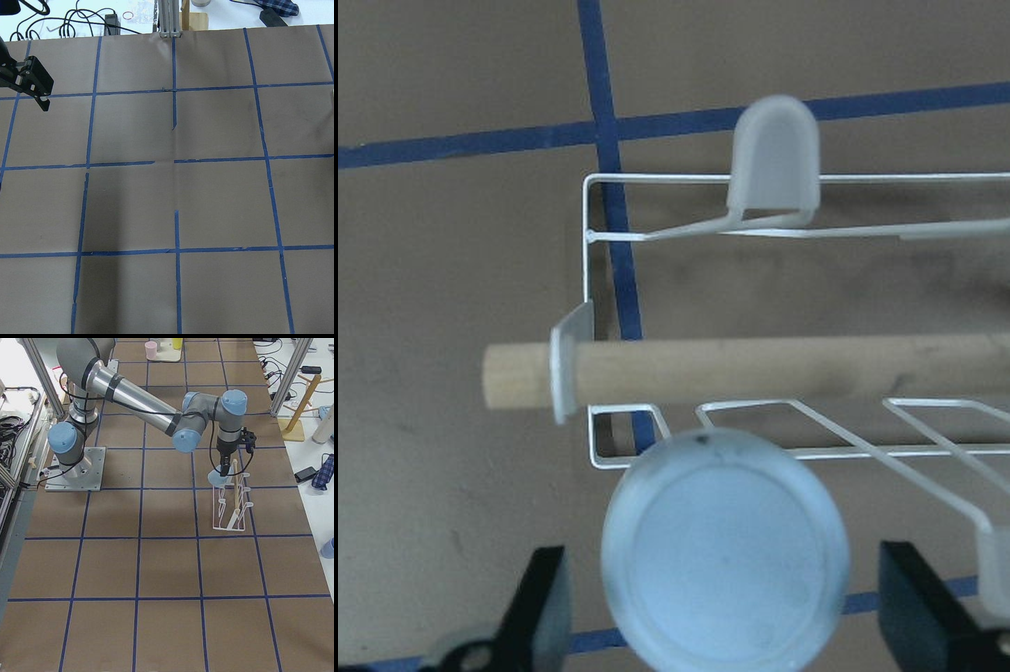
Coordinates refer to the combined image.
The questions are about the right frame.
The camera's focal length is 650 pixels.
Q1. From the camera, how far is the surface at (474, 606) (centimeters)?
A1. 30.7 centimeters

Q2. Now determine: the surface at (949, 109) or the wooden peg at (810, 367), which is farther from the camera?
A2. the surface at (949, 109)

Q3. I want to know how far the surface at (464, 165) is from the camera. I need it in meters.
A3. 0.292 meters

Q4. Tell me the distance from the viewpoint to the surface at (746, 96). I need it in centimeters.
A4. 29.9 centimeters

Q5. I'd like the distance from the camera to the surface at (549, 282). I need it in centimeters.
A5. 29.8 centimeters

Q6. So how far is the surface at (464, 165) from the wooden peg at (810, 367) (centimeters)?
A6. 21.7 centimeters

